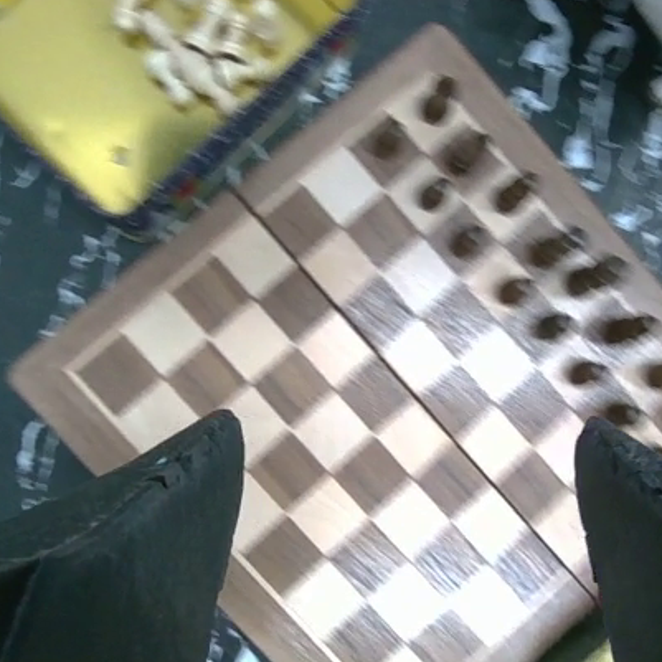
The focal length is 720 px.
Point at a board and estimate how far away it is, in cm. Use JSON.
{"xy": [413, 256], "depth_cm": 37.4}
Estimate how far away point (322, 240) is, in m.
0.368
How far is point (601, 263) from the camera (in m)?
0.341
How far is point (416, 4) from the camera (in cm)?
40.5
